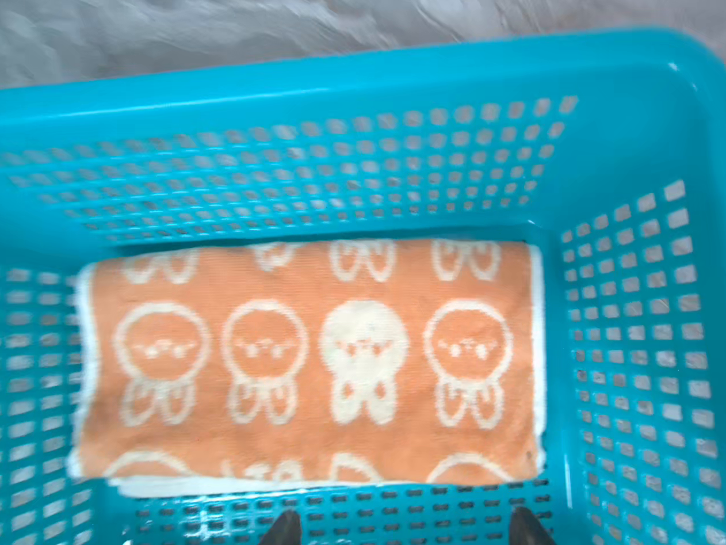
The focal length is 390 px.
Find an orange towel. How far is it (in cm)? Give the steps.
Position in the image: (307, 361)
Edge pixels: (91, 373), (541, 358)
Span in pixels = sqrt((541 - 91)^2 + (373 - 358)^2) = 450 px
Actual span: about 25.1 cm
Distance = focal length * actual span / span in pixels = 390 * 25.1 / 450 = 21.8 cm
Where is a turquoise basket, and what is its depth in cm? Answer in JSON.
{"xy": [295, 73], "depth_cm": 14.2}
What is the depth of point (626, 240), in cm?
18.3
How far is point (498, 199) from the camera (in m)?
0.217
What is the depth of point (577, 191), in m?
0.206
